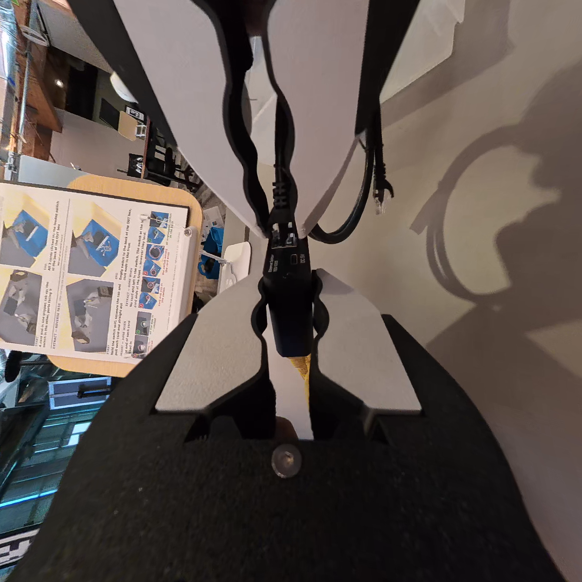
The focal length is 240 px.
Pixel (27, 362) appears at a camera distance of 394 cm.
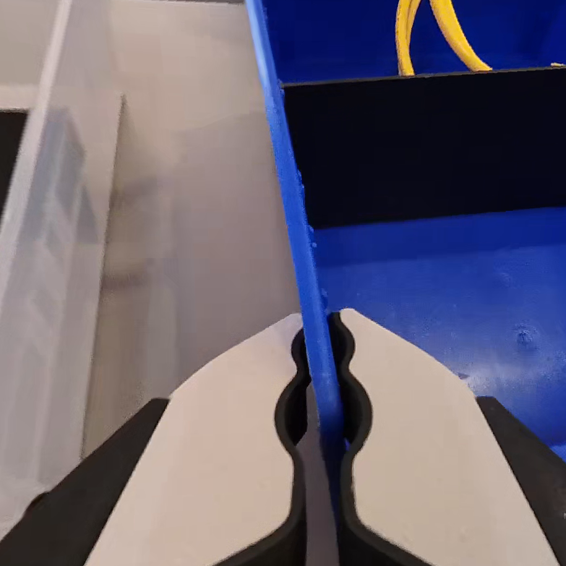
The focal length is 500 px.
Pixel (270, 228) appears at a camera distance of 28 cm.
